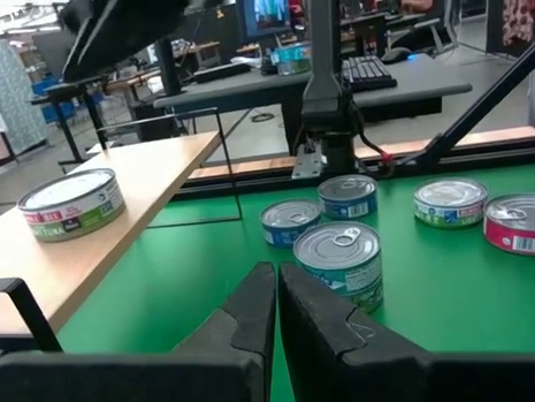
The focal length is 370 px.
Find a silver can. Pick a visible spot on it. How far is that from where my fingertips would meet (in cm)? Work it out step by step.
Where the fingertips would meet: pixel (277, 276), depth ≈ 11.0 cm
Silver can: pixel (348, 191), depth ≈ 54.4 cm
Forward = object depth - fingertip depth = 54.4 - 11.0 = 43.4 cm
Right of the fingertips ≈ 14.4 cm
Down from the fingertips ≈ -4.7 cm
Total distance = √(forward² + right² + down²) = √(43.4² + 14.4² + (-4.7)²) = 46.0 cm
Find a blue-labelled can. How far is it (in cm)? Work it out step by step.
Pixel: (337, 248)
Edge pixels: (310, 229), (381, 280)
Span in the image = √((381 - 310)² + (280 - 229)²) = 87 px
Actual span ≈ 8.9 cm
Depth = focal length × actual span / span in the image = 370 × 8.9 / 87 = 37.9 cm
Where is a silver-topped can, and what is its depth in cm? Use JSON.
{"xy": [532, 219], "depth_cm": 39.3}
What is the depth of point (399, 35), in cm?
345.9
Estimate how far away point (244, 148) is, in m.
3.388
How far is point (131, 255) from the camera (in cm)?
57.5
